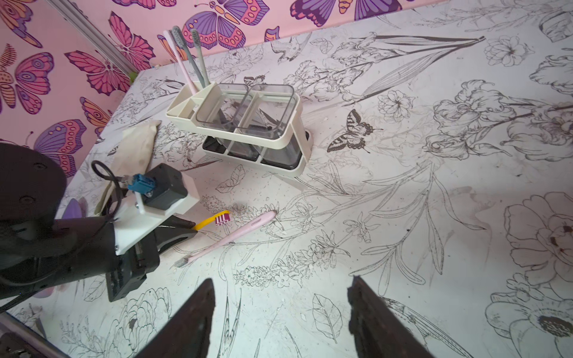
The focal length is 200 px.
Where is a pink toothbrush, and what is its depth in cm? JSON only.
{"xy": [267, 217], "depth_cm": 31.7}
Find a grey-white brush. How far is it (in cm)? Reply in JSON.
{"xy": [194, 31], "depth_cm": 29.4}
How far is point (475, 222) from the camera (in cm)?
23.7
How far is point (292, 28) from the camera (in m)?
0.539
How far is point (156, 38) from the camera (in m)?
0.649
